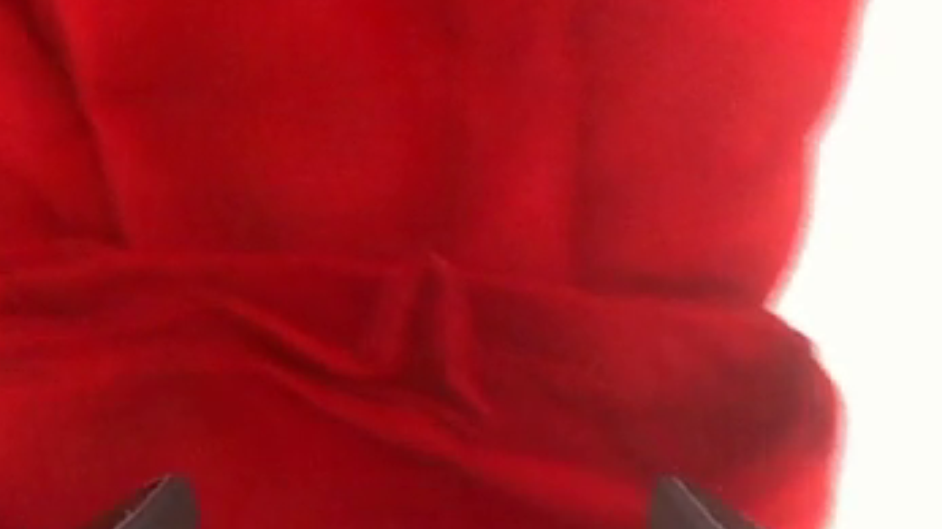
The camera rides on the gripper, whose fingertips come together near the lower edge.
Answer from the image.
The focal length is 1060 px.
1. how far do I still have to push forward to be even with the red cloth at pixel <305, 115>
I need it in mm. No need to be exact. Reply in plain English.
Measured along the approach axis, the fingertips are short of the red cloth at pixel <305, 115> by 60 mm.
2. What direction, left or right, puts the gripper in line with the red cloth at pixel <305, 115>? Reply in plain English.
Measured against the claw, the red cloth at pixel <305, 115> lies left.
